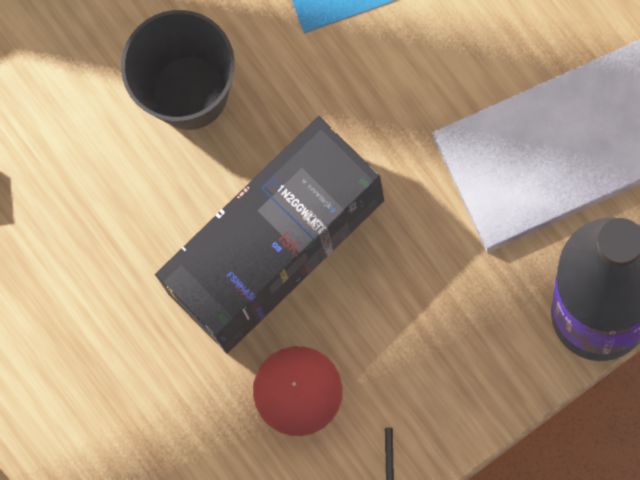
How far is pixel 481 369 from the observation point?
2060mm

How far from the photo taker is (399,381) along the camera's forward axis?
2.062 meters

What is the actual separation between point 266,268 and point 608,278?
0.286 m

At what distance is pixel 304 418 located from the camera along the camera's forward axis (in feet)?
6.583

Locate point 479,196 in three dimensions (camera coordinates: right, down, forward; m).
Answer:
(0.123, -0.034, 2.065)

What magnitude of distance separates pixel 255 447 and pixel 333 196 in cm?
21.1

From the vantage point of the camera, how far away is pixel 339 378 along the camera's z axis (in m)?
2.027

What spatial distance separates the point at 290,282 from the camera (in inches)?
80.60

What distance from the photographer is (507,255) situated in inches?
81.73

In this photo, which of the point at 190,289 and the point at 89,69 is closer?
the point at 190,289

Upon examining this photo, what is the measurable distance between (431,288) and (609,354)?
150 millimetres

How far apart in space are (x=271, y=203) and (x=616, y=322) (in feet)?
0.939

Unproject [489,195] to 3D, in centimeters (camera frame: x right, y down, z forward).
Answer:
(13.1, -3.4, 206.4)

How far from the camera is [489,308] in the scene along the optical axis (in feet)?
6.788

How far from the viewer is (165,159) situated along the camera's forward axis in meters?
2.106
